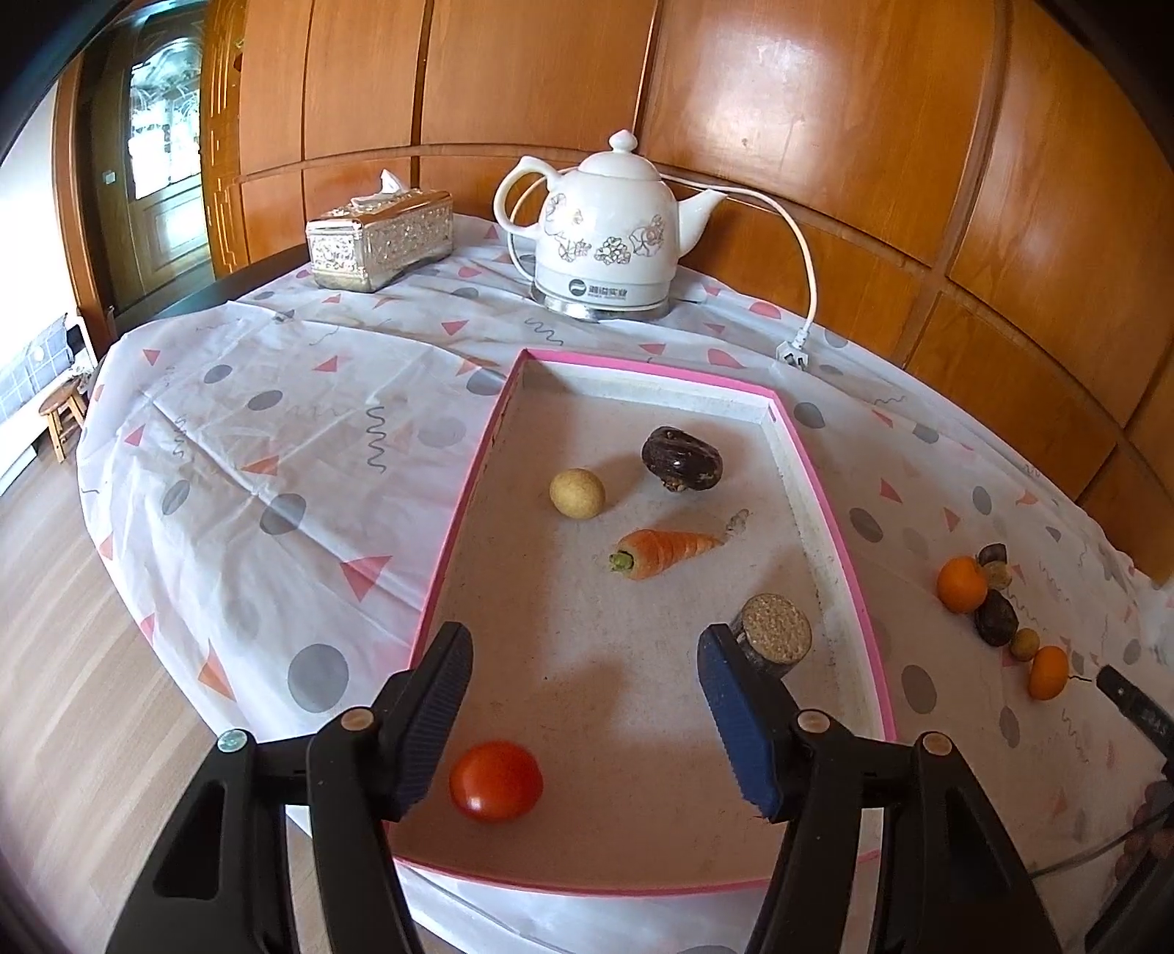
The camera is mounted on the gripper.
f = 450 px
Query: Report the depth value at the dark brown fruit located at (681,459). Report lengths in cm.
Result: 22.9 cm
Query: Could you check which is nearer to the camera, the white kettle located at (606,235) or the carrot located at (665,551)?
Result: The carrot
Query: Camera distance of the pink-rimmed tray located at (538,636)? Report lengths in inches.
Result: 7.2 in
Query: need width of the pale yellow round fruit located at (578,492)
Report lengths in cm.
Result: 2.8 cm
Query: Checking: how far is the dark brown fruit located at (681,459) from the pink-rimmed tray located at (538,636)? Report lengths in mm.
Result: 114 mm
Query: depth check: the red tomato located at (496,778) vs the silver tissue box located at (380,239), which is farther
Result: The silver tissue box
